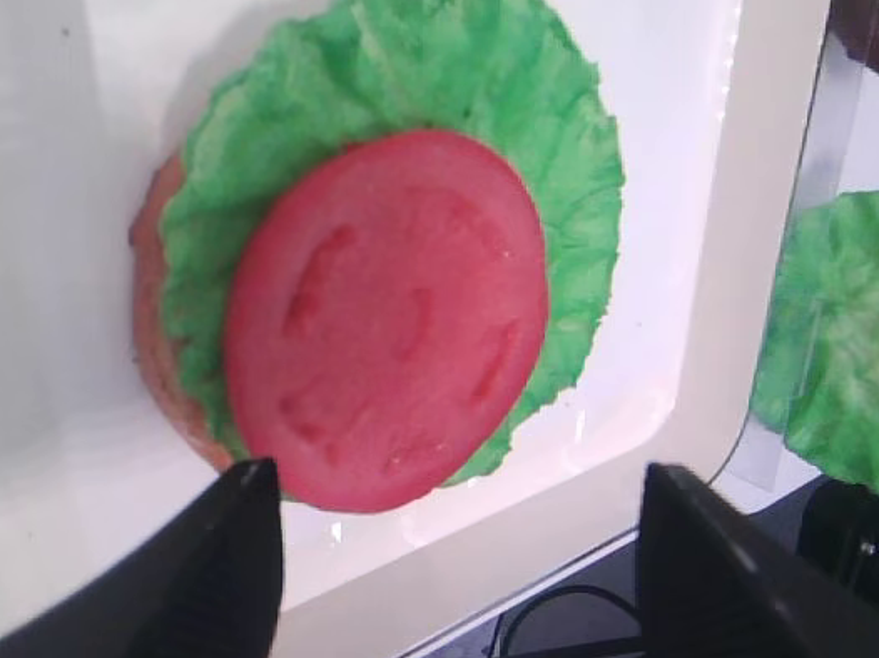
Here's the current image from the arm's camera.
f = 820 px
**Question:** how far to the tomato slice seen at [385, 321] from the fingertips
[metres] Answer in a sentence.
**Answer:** Distance from the claw tips to the tomato slice seen at [385, 321] is estimated at 0.053 metres.

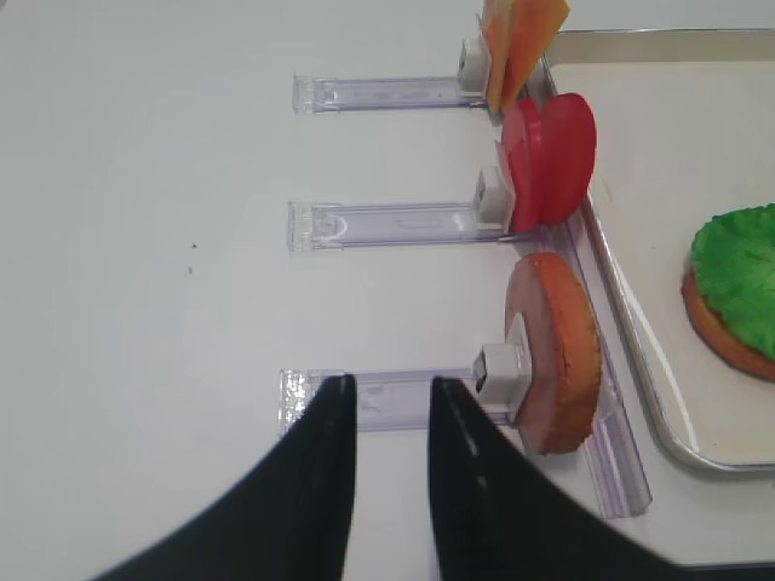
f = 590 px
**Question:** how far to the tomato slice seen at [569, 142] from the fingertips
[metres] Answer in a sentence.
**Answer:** Distance from the claw tips to the tomato slice seen at [569, 142] is estimated at 0.267 metres.

